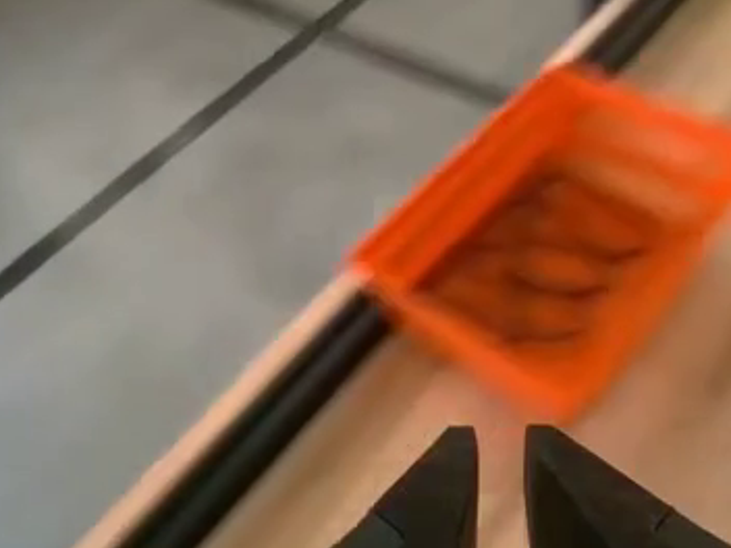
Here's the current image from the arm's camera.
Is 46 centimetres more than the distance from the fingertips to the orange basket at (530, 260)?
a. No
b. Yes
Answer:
b
